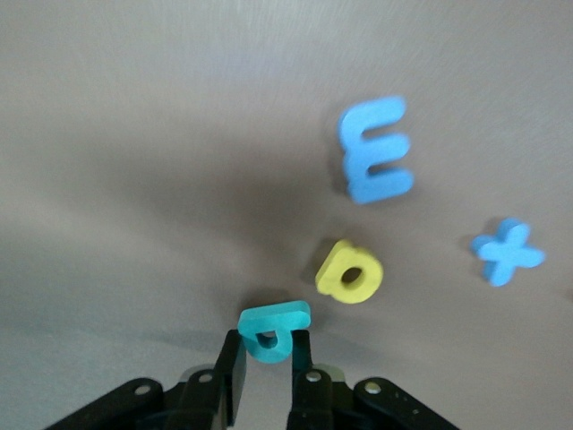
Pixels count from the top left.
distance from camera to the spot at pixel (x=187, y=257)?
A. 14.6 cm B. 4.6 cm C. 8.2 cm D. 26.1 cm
A
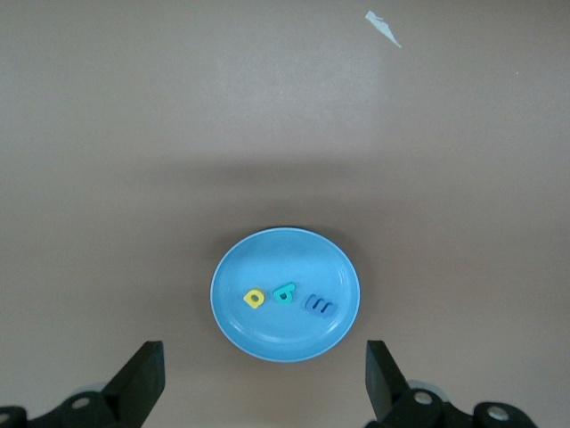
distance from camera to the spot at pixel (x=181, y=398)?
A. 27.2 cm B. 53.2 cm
B
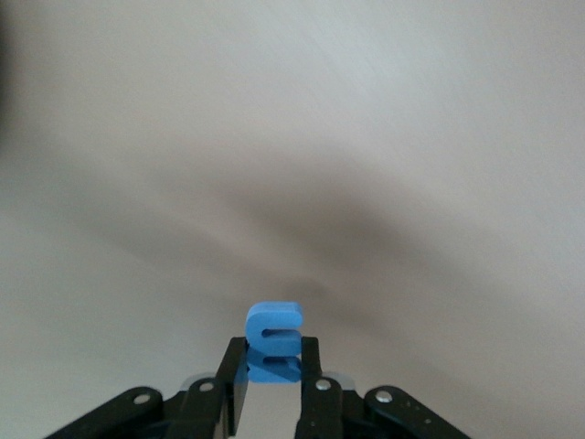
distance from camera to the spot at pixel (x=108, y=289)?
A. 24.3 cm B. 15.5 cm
A
